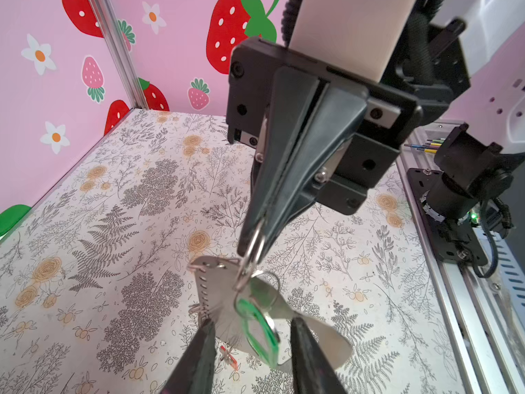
(1) How do I reposition the tool tip sideways and up or down so it's aimed at the red key located at (230,357)?
A. left by 2.8 centimetres, then up by 20.9 centimetres
B. right by 2.8 centimetres, then down by 20.9 centimetres
C. left by 2.8 centimetres, then down by 20.9 centimetres
D. right by 2.8 centimetres, then up by 20.9 centimetres
Solution: C
(2) Distance from the jaw tips to the red key located at (230,357) along the approach axis?
A. 46.2 centimetres
B. 23.0 centimetres
C. 11.5 centimetres
Solution: C
